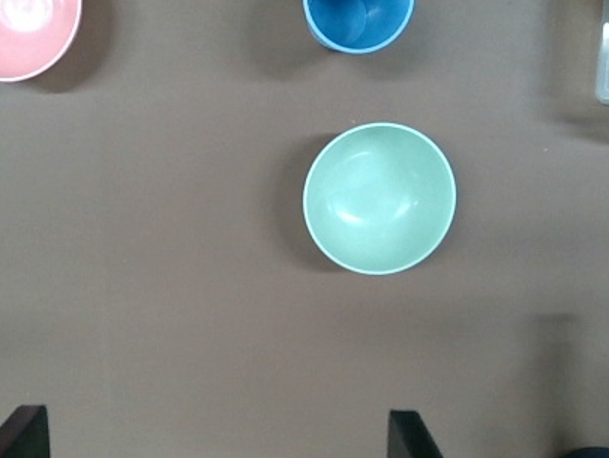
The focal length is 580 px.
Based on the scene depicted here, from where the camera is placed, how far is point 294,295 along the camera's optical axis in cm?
58.4

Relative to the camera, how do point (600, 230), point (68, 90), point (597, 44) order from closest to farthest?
point (68, 90)
point (597, 44)
point (600, 230)

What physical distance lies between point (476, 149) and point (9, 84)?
0.447m

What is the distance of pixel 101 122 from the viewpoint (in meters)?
0.531

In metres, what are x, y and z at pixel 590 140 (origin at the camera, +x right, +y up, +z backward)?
(0.276, 0.086, -0.580)

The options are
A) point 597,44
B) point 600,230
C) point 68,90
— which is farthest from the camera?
point 600,230

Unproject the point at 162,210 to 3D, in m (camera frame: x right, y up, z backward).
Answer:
(-0.137, 0.017, -0.553)

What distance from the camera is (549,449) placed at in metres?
0.645

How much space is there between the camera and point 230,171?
0.553 meters

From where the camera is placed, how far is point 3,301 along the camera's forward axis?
0.556 meters

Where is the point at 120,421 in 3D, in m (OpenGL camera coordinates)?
(-0.190, -0.199, -0.593)

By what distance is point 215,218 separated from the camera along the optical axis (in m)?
0.560

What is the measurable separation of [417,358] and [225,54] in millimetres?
358

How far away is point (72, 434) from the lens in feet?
1.938

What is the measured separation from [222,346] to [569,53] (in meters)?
0.439

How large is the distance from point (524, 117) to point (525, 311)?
0.195m

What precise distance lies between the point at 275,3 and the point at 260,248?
0.231 metres

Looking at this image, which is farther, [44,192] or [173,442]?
[173,442]

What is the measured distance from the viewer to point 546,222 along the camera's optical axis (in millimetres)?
593

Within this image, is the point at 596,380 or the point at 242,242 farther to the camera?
the point at 596,380

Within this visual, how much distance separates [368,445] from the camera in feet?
2.047

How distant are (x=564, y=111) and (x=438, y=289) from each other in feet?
0.687

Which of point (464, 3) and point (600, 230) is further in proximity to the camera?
point (600, 230)
